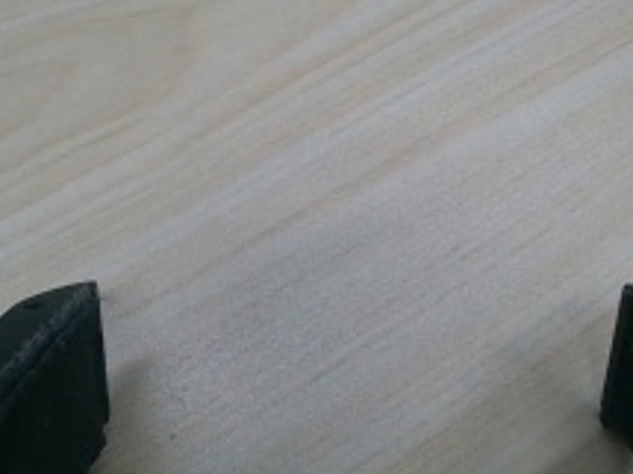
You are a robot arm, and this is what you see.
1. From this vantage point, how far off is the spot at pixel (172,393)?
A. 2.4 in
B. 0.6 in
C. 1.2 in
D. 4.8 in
D.
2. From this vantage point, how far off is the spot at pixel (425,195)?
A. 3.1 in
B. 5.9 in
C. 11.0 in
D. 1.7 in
B.
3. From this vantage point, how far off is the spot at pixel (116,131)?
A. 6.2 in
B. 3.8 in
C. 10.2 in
A.
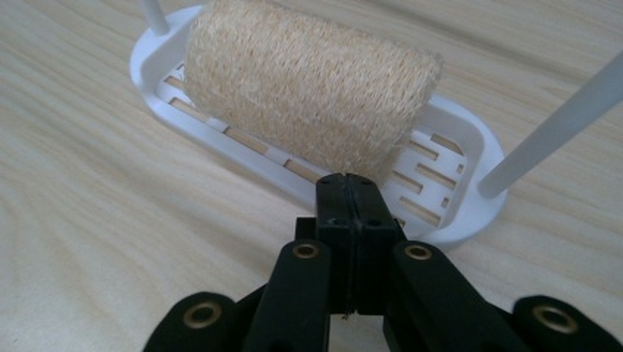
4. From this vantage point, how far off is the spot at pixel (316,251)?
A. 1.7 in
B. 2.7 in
B.
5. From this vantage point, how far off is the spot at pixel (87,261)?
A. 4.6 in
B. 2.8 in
A.
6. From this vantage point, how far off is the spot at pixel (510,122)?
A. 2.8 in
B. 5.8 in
B.
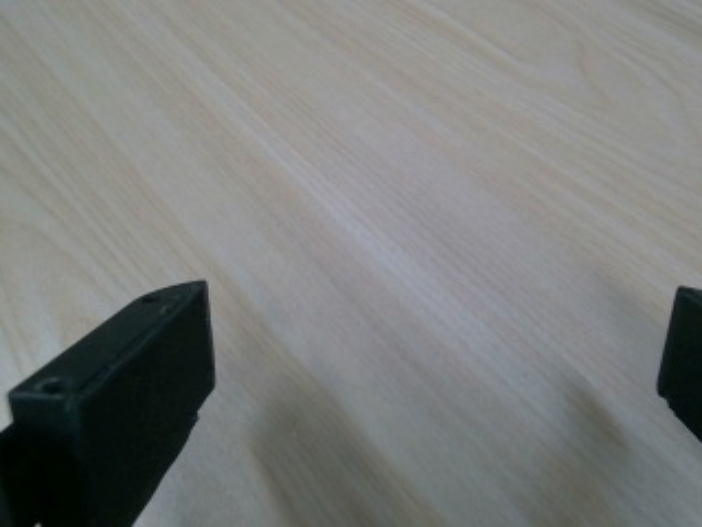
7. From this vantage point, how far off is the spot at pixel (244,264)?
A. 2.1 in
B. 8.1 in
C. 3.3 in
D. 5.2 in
D.
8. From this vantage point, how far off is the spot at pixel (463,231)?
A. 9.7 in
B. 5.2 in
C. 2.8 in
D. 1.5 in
B.
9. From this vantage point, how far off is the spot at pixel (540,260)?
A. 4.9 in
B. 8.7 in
A.
